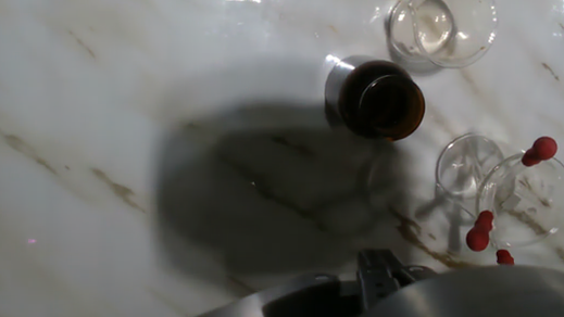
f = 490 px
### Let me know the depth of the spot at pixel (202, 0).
38.2 cm

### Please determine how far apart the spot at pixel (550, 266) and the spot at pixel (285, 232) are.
25.7 cm

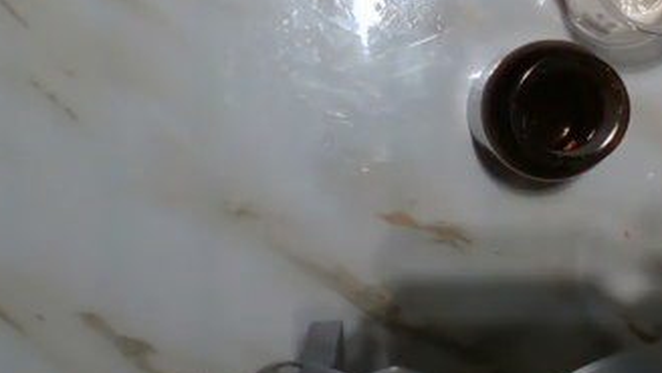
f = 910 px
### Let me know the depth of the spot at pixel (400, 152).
42.6 cm

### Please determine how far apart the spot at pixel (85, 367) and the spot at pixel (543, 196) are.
22.9 cm

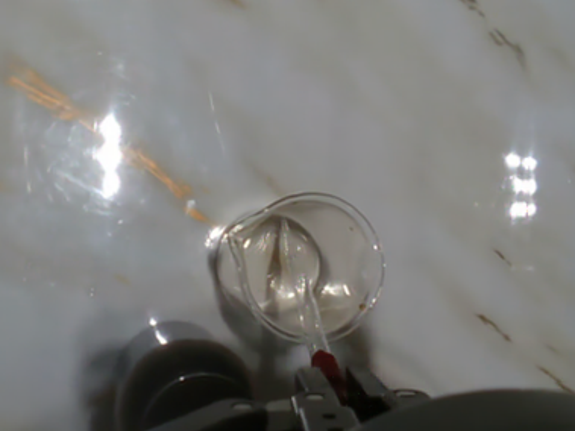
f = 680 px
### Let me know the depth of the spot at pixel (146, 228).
31.9 cm

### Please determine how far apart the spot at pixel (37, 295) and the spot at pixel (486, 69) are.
25.1 cm

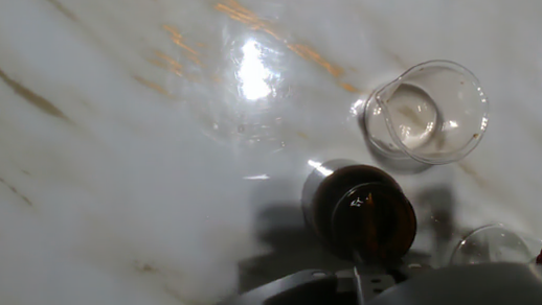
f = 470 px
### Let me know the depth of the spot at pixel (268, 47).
32.8 cm

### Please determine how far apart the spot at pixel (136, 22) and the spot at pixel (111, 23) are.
1.6 cm

